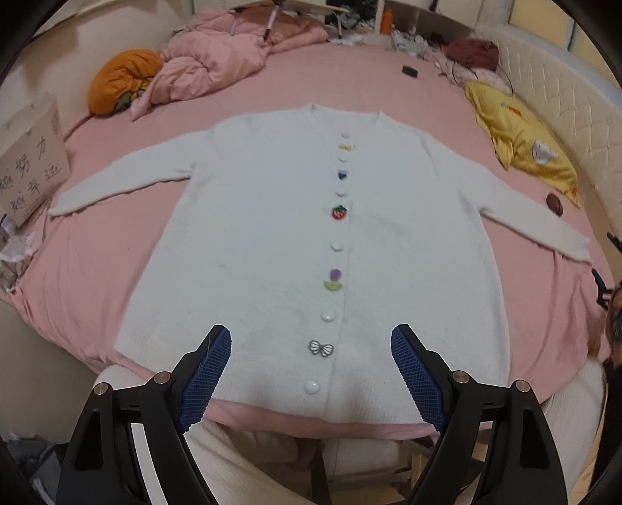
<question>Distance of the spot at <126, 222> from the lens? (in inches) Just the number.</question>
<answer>12.3</answer>
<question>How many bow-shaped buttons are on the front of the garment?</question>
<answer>One</answer>
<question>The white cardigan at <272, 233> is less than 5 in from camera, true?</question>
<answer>no</answer>
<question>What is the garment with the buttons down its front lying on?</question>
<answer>It is lying on a bed covered with a pink sheet.</answer>
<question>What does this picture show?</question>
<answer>A white cardigan with decorative buttons is spread out on a pink bed, with a yellow pillow, an orange item and a bunched pink blanket around it and two gripper fingers in front.</answer>
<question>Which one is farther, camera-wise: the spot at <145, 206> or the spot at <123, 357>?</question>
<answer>spot at <145, 206></answer>
